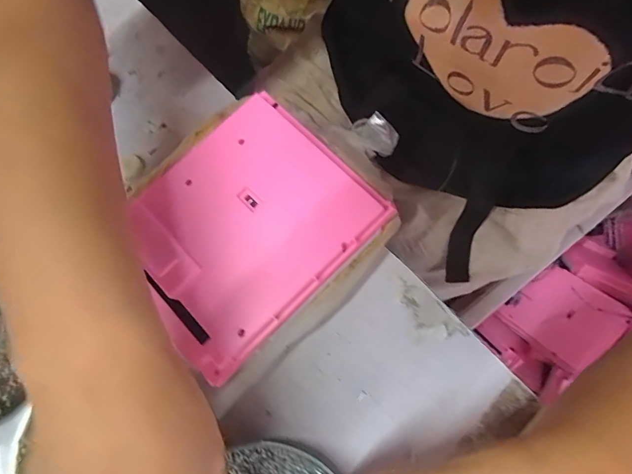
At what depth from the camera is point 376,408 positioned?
28.0 centimetres

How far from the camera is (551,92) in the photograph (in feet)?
0.696

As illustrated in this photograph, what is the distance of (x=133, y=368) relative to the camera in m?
0.145

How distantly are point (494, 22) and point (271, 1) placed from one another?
2.149 ft

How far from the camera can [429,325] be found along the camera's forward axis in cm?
29.4

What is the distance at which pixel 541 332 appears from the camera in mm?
666

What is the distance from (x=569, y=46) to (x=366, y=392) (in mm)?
232

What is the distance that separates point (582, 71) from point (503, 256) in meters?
0.247

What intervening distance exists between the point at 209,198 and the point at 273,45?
0.648 meters

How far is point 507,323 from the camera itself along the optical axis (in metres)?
0.699

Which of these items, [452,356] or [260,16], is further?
[260,16]

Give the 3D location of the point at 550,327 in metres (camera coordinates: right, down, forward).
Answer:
(0.377, 0.147, 0.665)

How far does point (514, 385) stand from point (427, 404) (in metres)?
0.065

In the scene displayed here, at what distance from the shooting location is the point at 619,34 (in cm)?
17.4

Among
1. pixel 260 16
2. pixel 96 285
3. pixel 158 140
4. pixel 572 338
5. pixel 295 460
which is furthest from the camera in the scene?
pixel 260 16

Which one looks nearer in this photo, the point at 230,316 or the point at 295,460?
the point at 230,316

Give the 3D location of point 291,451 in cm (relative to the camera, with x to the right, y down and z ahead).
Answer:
(-1.7, 14.0, 25.7)

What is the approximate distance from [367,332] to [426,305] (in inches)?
1.89

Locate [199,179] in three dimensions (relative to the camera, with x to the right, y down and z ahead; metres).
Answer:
(-0.078, -0.038, 0.258)

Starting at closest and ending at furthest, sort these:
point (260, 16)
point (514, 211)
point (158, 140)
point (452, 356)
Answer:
point (452, 356)
point (158, 140)
point (514, 211)
point (260, 16)

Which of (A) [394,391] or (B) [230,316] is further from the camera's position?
(A) [394,391]

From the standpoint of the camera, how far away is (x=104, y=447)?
0.451 ft

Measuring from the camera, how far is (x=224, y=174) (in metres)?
0.258
